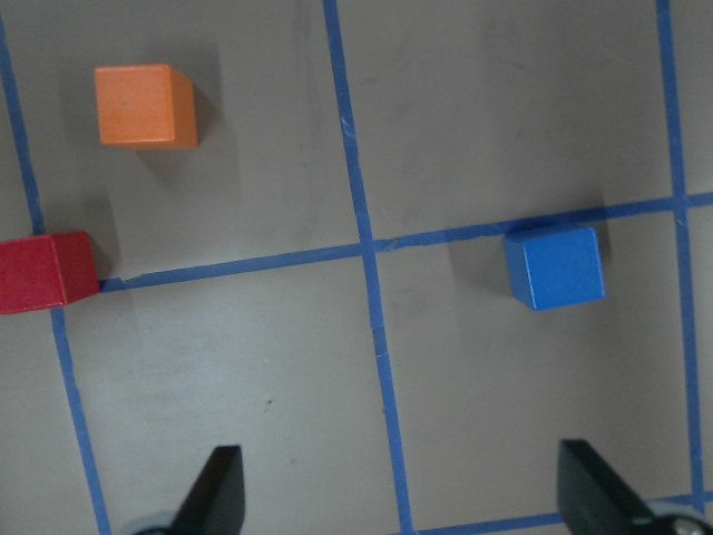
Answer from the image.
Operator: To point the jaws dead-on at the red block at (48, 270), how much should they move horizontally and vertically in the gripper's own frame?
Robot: Left 0.222 m, up 0.035 m.
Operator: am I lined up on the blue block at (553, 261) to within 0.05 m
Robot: No.
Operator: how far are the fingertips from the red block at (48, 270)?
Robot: 0.296 m.
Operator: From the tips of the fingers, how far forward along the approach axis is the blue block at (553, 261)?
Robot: 0.193 m.
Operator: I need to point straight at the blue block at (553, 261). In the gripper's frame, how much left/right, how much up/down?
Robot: Right 0.118 m, up 0.041 m.
